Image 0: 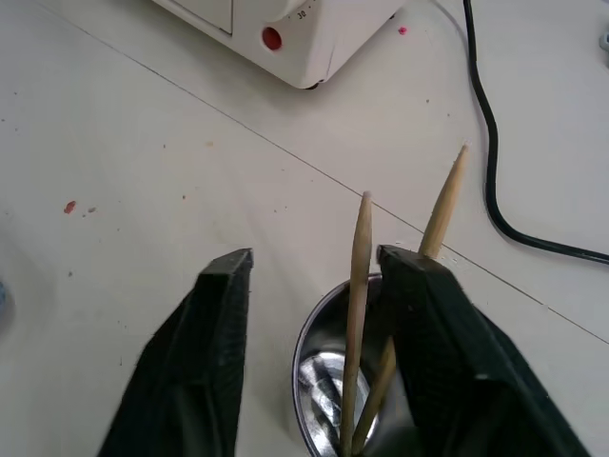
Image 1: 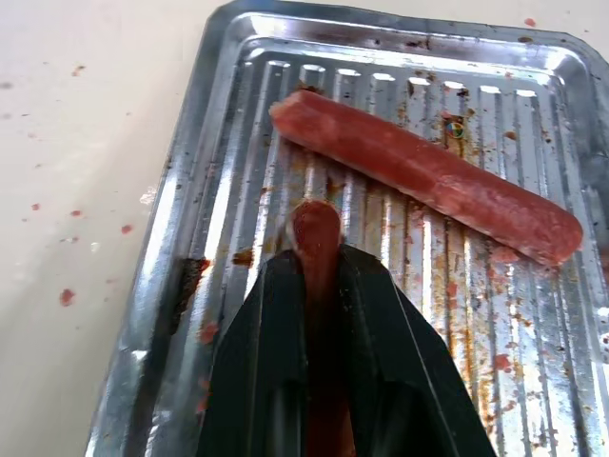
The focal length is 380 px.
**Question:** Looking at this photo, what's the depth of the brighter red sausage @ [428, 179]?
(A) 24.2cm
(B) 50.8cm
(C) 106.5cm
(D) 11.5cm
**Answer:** D

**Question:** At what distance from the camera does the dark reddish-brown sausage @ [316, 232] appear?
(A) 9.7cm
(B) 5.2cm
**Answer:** A

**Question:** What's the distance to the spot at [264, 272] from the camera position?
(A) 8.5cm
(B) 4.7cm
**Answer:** A

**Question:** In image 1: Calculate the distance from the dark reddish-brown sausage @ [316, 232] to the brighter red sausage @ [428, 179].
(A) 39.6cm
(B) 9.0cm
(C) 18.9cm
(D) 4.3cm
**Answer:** D

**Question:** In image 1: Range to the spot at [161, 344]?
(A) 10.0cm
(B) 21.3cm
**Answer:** A

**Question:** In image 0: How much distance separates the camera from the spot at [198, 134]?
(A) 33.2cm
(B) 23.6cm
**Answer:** B

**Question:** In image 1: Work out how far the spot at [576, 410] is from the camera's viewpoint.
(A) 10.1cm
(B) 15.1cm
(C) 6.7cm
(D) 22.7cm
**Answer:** A

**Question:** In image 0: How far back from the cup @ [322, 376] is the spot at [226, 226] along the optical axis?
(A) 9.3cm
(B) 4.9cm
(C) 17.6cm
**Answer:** B

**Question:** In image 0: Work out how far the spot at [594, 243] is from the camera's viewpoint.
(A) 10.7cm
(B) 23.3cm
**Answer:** B

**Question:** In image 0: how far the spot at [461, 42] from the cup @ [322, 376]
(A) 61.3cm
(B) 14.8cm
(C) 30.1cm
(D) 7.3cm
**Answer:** C

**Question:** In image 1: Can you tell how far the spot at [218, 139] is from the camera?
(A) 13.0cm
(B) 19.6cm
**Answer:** A

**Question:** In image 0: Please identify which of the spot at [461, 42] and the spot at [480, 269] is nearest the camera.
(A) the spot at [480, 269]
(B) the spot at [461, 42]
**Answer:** A

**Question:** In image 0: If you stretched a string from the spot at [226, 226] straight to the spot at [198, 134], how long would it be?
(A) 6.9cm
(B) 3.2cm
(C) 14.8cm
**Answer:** A

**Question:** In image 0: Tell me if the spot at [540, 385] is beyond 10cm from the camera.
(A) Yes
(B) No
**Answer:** B

